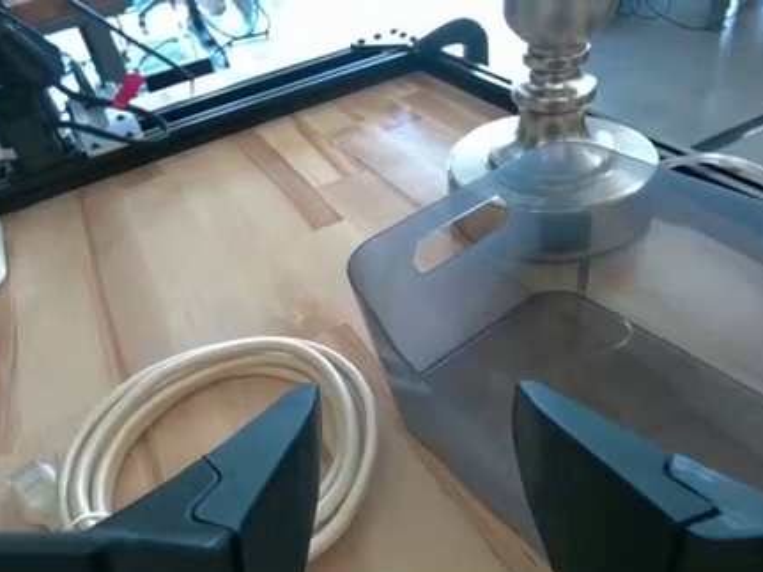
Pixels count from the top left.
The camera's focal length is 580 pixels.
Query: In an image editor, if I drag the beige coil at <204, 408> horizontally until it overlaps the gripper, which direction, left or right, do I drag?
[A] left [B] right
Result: B
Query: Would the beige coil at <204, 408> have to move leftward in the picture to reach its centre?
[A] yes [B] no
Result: B
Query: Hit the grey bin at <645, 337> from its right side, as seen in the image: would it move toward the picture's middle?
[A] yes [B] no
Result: A
